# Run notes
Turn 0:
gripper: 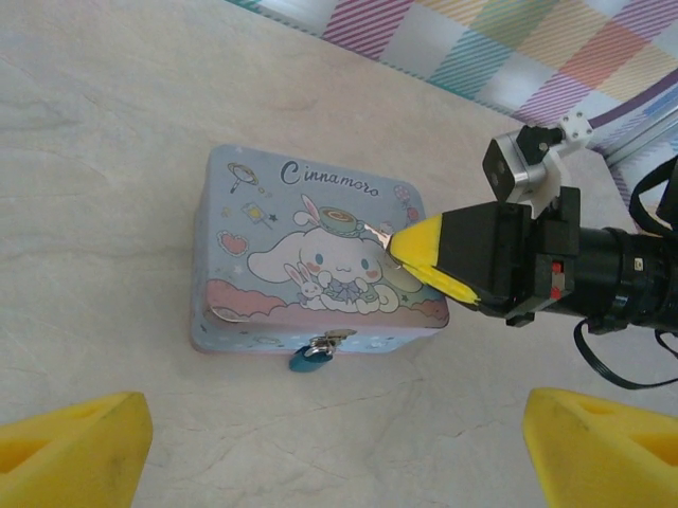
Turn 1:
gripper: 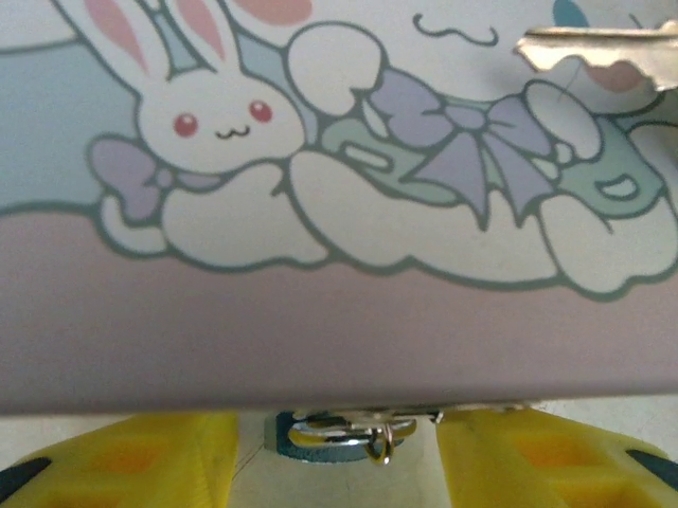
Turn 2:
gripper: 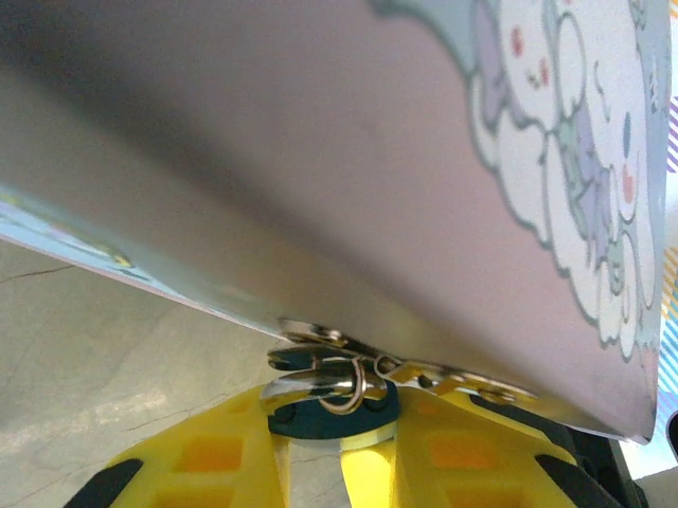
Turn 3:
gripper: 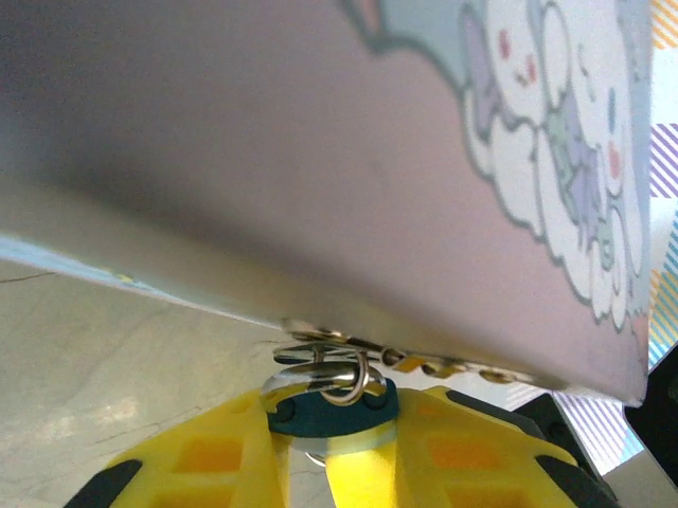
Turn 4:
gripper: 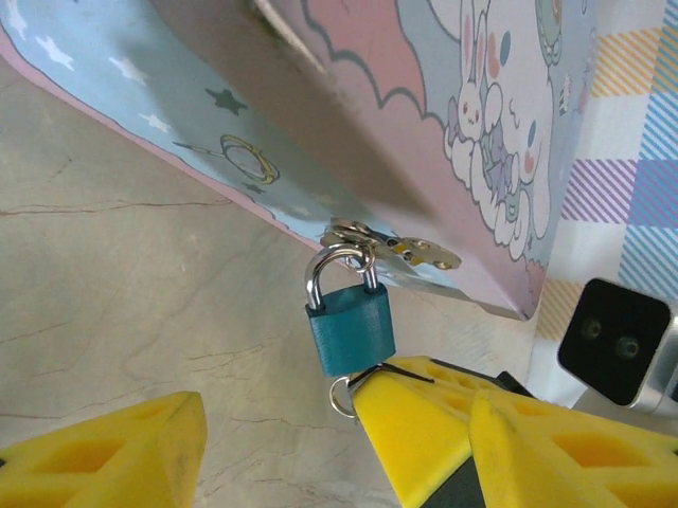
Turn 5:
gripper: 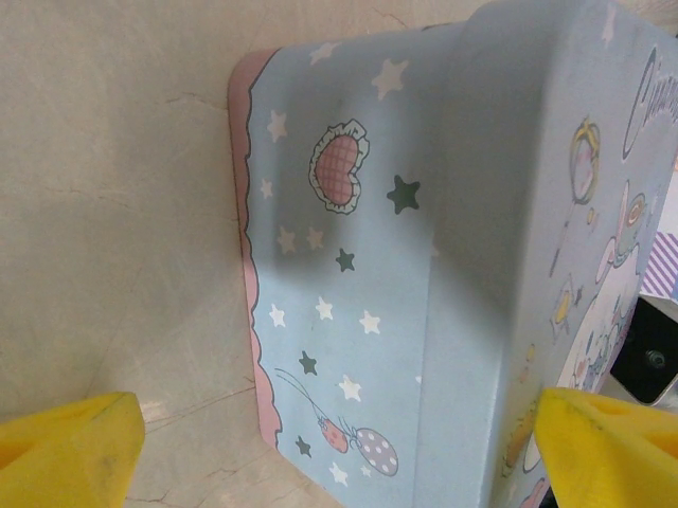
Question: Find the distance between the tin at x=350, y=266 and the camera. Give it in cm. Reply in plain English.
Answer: The tin at x=350, y=266 has a depth from the camera of 8.3 centimetres.

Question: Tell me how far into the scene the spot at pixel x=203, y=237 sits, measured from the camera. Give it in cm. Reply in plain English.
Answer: From the viewpoint of this photo, the spot at pixel x=203, y=237 is 10.5 centimetres away.

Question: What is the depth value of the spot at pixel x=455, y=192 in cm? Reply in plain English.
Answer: The range from the camera to the spot at pixel x=455, y=192 is 6.4 centimetres.

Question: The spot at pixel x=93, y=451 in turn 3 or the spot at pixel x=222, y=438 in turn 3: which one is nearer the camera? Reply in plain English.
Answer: Of the two, the spot at pixel x=93, y=451 in turn 3 and the spot at pixel x=222, y=438 in turn 3, the one nearest the camera is the spot at pixel x=222, y=438 in turn 3.

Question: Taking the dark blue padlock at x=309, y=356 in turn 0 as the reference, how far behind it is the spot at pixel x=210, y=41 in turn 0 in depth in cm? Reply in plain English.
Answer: Along the depth axis, the spot at pixel x=210, y=41 in turn 0 lies beyond the dark blue padlock at x=309, y=356 in turn 0 by 15.0 centimetres.

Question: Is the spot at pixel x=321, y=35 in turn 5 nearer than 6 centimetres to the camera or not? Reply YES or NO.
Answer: NO.

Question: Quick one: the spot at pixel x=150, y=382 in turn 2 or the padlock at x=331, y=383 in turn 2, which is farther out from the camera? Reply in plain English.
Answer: Between the spot at pixel x=150, y=382 in turn 2 and the padlock at x=331, y=383 in turn 2, the one that lies farther from the camera is the spot at pixel x=150, y=382 in turn 2.

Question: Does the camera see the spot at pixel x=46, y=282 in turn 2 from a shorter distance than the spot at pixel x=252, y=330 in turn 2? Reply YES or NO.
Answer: YES.

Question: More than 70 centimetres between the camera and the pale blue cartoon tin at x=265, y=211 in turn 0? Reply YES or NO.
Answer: NO.

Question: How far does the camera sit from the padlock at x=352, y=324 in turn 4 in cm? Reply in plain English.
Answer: From the lens, the padlock at x=352, y=324 in turn 4 is about 12.0 centimetres away.

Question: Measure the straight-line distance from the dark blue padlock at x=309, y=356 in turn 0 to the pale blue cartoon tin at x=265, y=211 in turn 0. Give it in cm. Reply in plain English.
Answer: The distance of the dark blue padlock at x=309, y=356 in turn 0 from the pale blue cartoon tin at x=265, y=211 in turn 0 is about 10.4 centimetres.

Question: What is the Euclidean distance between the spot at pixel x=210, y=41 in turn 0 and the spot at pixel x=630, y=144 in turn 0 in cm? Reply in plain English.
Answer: distance from the spot at pixel x=210, y=41 in turn 0 to the spot at pixel x=630, y=144 in turn 0 is roughly 73.8 centimetres

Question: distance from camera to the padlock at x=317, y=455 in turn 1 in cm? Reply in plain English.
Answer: The range from the camera to the padlock at x=317, y=455 in turn 1 is 9.1 centimetres.

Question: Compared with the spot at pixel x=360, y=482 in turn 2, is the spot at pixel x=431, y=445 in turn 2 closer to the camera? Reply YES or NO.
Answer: YES.

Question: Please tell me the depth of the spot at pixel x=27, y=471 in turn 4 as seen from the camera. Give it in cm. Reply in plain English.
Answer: By my estimate, the spot at pixel x=27, y=471 in turn 4 is 6.0 centimetres from the camera.

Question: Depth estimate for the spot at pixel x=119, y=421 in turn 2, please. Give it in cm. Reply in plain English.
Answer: The distance from the camera to the spot at pixel x=119, y=421 in turn 2 is 10.8 centimetres.

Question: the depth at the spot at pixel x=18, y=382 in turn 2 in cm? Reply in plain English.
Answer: Measured from the camera, the spot at pixel x=18, y=382 in turn 2 is 9.1 centimetres away.

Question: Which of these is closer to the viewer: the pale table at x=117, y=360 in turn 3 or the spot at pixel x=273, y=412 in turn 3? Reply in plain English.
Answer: The pale table at x=117, y=360 in turn 3 and the spot at pixel x=273, y=412 in turn 3 differ in depth, and the closer of them is the spot at pixel x=273, y=412 in turn 3.

